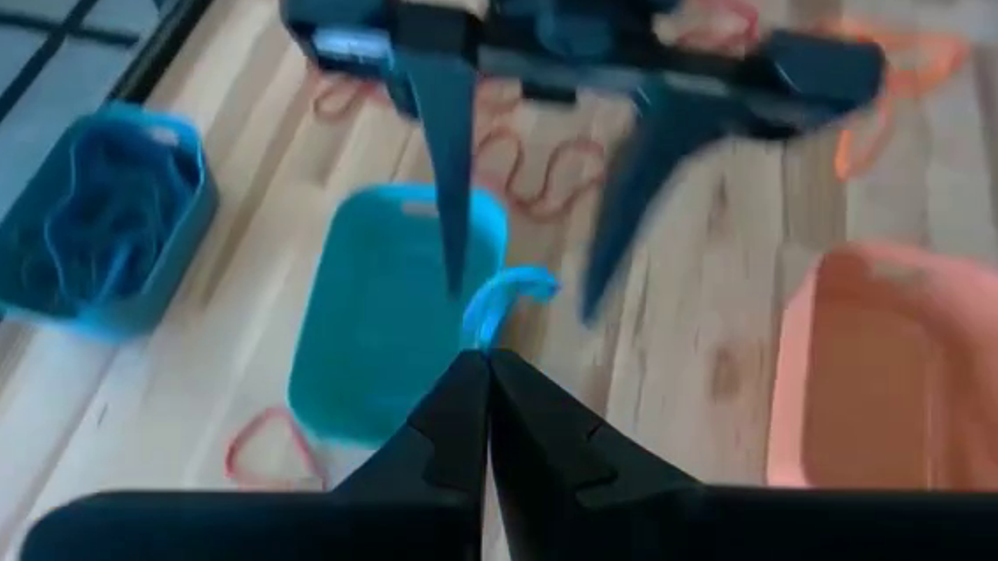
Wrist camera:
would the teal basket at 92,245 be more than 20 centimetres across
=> No
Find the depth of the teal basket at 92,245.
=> Looks like 38.3 centimetres.
